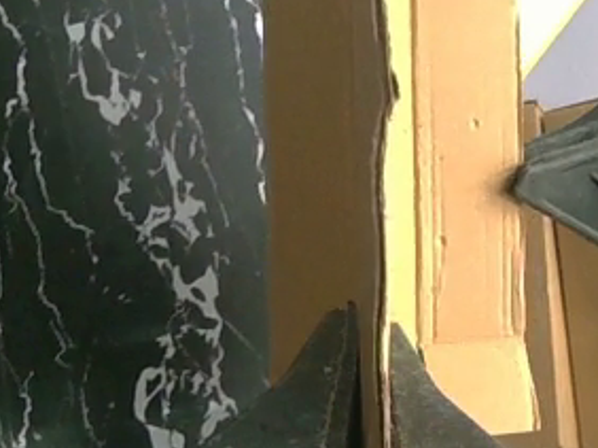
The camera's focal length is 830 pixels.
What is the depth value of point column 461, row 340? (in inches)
12.4
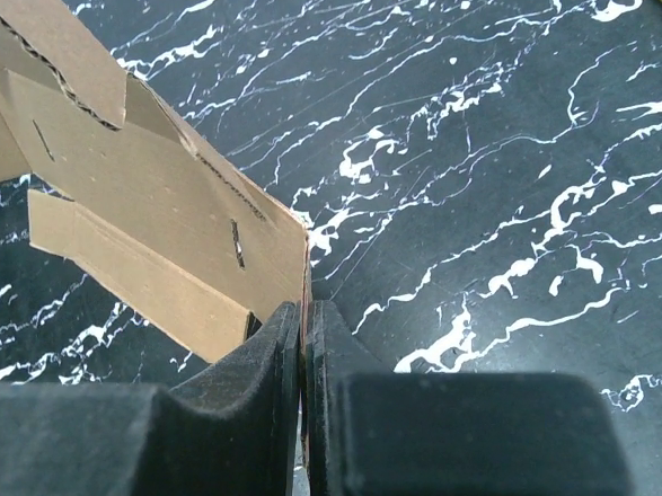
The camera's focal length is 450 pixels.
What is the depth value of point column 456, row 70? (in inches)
11.8
